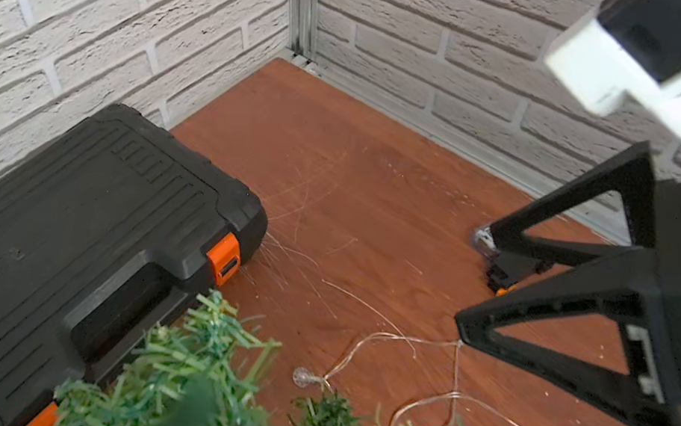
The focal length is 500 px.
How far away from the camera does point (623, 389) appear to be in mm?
249

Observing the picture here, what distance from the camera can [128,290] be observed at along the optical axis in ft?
1.50

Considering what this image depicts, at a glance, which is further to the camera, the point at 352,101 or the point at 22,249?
the point at 352,101

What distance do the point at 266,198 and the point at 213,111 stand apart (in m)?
0.18

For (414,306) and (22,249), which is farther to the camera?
(414,306)

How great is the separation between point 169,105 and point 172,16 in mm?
130

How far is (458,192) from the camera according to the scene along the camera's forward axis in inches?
26.40

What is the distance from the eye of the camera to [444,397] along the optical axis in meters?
0.51

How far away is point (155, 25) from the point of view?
60.7cm

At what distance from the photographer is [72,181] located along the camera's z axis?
520 mm

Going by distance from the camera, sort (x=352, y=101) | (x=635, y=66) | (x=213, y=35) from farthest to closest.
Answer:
(x=352, y=101), (x=213, y=35), (x=635, y=66)

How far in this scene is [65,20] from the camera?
50.4 cm

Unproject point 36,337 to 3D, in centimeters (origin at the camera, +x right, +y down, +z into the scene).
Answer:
(-27.4, 10.8, 41.1)

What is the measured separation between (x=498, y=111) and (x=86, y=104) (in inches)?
21.08

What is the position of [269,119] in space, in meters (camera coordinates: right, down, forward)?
(-0.106, -0.126, 0.725)

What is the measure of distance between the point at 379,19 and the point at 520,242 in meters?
0.55

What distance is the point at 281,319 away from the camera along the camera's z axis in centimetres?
53.6

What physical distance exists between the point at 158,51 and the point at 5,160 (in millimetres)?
240

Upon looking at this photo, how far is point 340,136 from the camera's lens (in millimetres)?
715

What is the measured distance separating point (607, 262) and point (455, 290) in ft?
1.13

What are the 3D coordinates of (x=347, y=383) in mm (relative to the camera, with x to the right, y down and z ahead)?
(0, 150, 506)

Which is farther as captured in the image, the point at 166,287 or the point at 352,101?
the point at 352,101

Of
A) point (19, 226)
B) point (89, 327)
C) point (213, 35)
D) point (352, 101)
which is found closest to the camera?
point (89, 327)
